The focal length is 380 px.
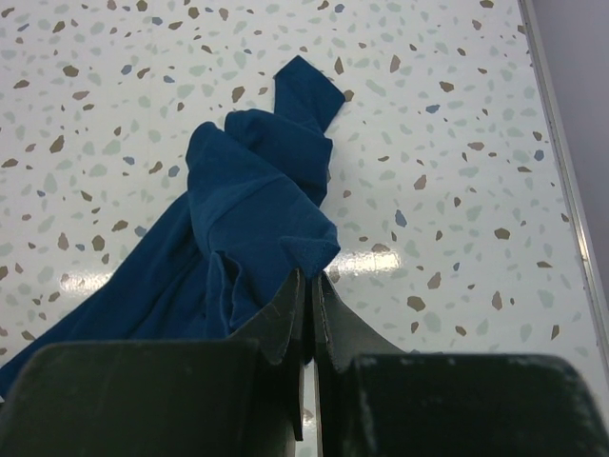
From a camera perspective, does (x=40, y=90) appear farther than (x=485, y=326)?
Yes

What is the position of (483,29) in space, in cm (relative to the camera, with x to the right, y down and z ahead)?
(23.6, -28.2, 50.8)

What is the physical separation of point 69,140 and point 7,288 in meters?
0.186

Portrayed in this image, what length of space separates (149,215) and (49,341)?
17.0 cm

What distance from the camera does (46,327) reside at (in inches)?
16.01

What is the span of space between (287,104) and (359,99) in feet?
0.303

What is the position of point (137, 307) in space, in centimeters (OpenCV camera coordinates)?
(-19.0, 7.9, 40.5)

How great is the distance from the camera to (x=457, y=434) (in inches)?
1.13

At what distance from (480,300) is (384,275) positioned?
4.43 inches

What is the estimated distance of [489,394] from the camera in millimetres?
31

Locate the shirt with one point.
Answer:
[248, 210]

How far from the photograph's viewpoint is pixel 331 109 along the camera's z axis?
46.7cm

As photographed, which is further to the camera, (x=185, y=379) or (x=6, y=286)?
(x=6, y=286)

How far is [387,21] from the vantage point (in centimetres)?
50.6

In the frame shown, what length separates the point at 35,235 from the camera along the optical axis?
0.428 meters

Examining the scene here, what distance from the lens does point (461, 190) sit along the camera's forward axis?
1.493 ft

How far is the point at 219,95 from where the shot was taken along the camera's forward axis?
0.474 m

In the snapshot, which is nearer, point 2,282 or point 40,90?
point 2,282
